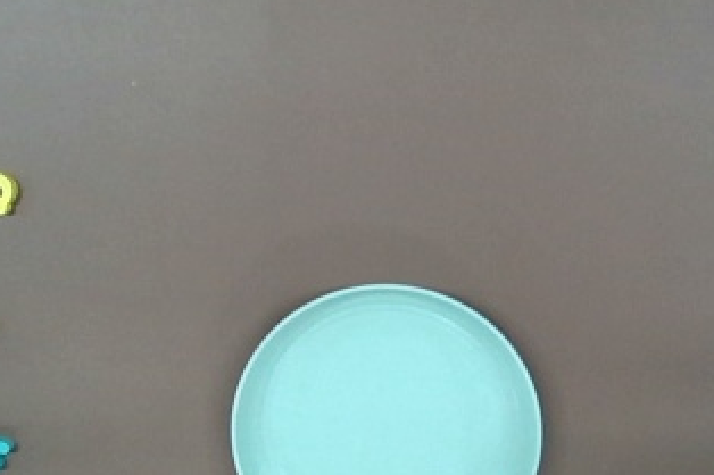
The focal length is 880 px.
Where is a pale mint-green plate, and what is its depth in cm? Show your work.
Position in the image: (385, 410)
Endpoints: (233, 432), (540, 432)
Size in pixels = 540 - 233 = 307 px
Real size ~ 19.8 cm
Distance = focal length * real size / size in pixels = 880 * 19.8 / 307 = 56.8 cm
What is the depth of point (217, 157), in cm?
56.2
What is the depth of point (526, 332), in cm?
57.4
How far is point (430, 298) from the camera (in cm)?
54.9
